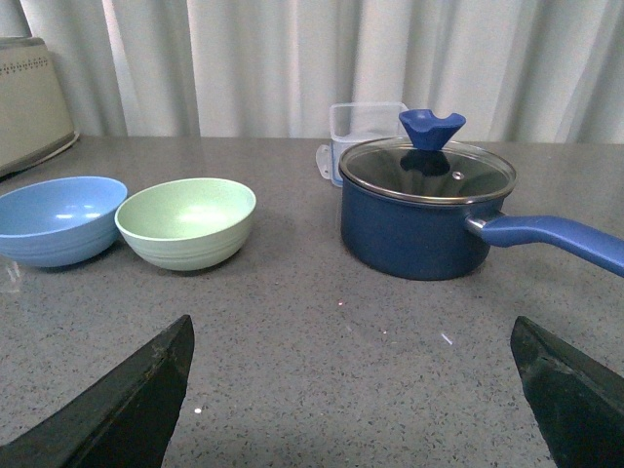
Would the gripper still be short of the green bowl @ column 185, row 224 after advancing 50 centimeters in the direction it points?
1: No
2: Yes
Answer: 1
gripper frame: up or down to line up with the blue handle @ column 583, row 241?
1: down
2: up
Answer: 1
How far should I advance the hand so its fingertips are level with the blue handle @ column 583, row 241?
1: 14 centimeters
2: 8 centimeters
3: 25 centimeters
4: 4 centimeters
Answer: 1
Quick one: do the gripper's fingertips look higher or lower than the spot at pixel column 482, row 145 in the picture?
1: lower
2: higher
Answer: 1
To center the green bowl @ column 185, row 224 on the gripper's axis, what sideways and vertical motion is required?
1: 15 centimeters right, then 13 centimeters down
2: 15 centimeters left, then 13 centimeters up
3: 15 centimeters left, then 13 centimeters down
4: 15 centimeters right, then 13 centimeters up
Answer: 3
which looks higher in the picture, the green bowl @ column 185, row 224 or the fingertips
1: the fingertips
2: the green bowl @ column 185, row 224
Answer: 2
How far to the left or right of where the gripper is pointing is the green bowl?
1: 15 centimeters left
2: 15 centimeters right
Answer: 1
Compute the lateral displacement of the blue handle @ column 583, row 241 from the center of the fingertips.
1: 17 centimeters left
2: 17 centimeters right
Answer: 2
